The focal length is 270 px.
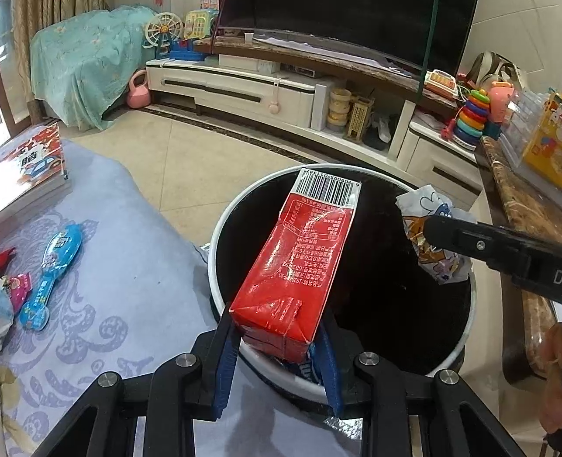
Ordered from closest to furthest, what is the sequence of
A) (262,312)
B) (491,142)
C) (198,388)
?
1. (198,388)
2. (262,312)
3. (491,142)

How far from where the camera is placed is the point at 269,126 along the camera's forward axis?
128.3 centimetres

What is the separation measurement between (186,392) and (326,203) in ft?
0.296

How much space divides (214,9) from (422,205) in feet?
5.609

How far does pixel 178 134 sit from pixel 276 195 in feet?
4.289

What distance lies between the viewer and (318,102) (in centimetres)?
106.9

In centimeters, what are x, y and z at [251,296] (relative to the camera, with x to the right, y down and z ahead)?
(-1.0, 2.3, 9.2)

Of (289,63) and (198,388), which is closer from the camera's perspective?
(198,388)

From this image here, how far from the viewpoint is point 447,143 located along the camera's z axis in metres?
0.911

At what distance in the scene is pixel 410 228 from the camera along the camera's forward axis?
0.498 ft

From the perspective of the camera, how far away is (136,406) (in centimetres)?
5.8

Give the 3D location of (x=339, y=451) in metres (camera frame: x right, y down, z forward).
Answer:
(0.037, 0.136, 0.124)

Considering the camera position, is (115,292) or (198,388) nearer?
(198,388)

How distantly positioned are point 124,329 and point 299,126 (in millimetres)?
1169

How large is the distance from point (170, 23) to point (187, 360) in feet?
6.245

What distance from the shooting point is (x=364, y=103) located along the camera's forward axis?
1064 mm

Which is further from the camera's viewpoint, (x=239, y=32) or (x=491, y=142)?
(x=239, y=32)

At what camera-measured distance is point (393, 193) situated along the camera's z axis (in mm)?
237

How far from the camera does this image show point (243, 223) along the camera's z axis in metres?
0.205

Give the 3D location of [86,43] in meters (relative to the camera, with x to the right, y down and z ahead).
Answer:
(-1.260, -1.236, 1.127)

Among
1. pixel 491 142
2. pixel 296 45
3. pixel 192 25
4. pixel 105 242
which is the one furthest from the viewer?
pixel 192 25

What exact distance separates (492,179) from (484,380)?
1.479ft

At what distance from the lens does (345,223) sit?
0.363 feet
